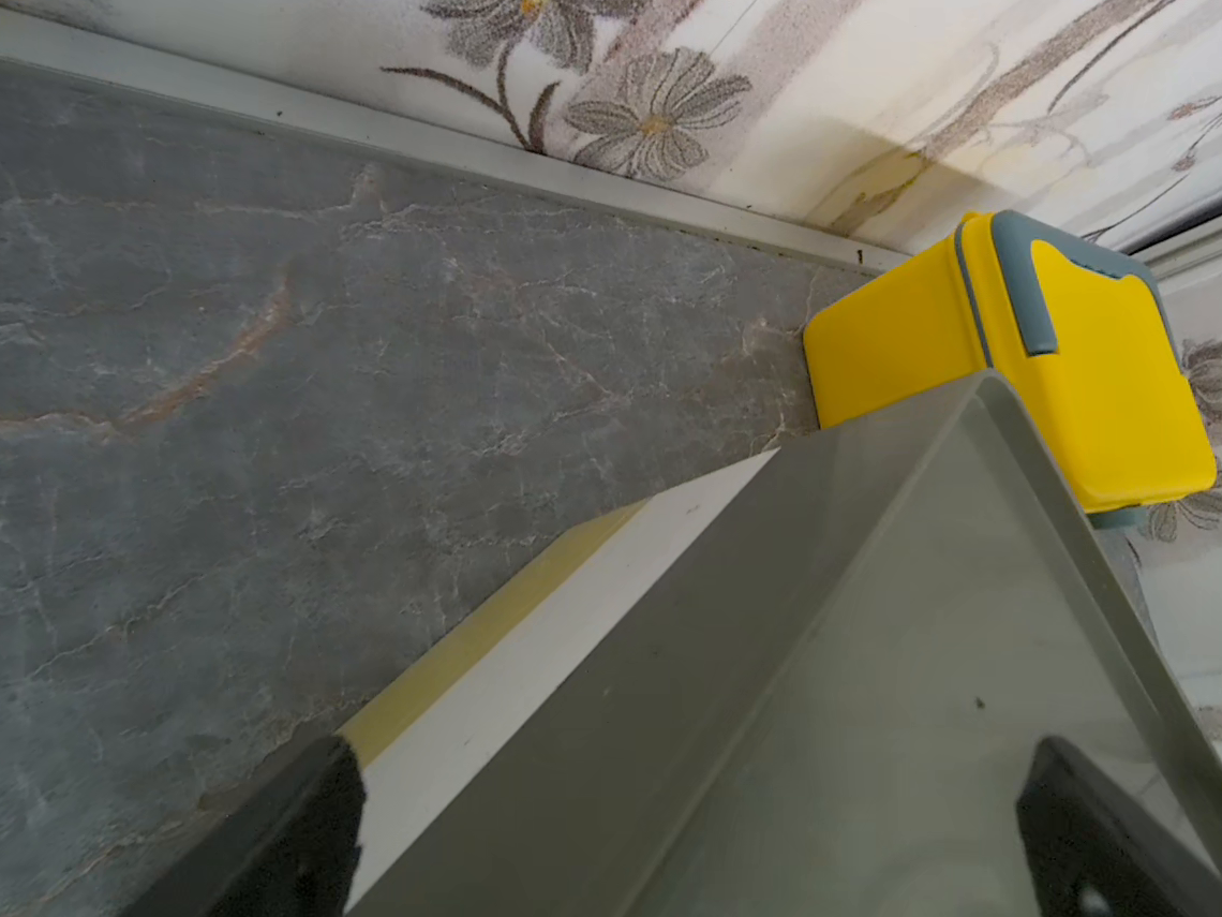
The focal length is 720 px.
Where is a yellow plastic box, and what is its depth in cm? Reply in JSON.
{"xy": [1009, 298], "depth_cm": 36.8}
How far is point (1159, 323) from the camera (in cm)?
48.1
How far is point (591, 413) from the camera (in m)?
0.36
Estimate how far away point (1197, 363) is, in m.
0.75
